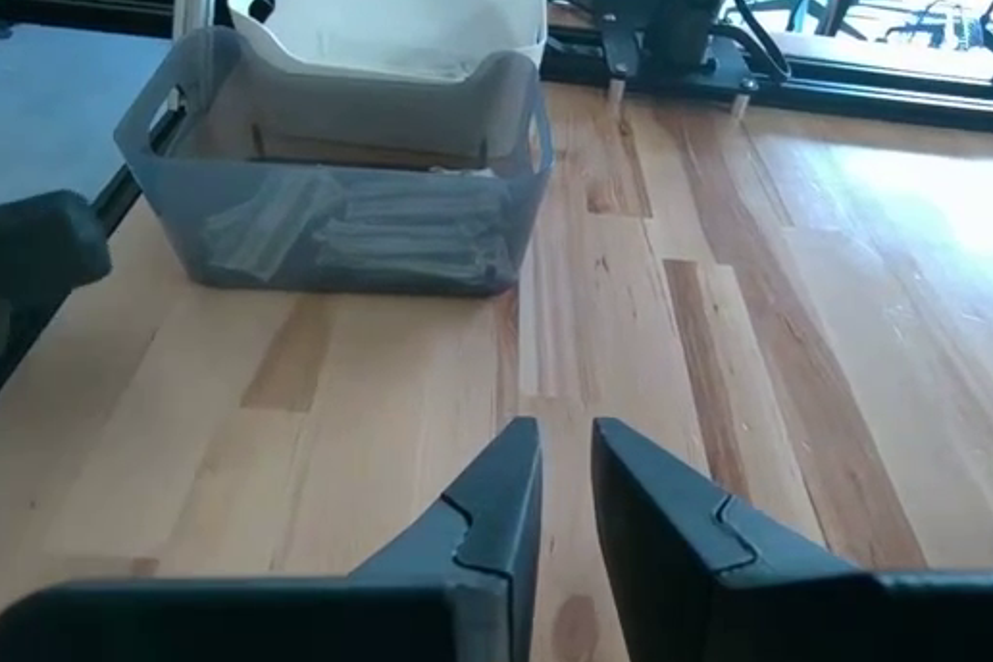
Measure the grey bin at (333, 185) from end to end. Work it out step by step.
True size: about 18.8 cm
Endpoints: (122, 148), (546, 184)
Size in pixels = sqrt((546 - 122)^2 + (184 - 148)^2) = 426 px
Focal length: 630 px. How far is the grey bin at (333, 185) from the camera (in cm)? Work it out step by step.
Depth = focal length * true size / size in pixels = 630 * 18.8 / 426 = 27.8 cm
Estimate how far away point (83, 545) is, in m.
0.23
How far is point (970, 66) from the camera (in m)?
0.60
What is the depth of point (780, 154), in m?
0.48
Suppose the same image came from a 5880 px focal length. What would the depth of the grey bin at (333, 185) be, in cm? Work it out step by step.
Depth = focal length * true size / size in pixels = 5880 * 18.8 / 426 = 259.5 cm
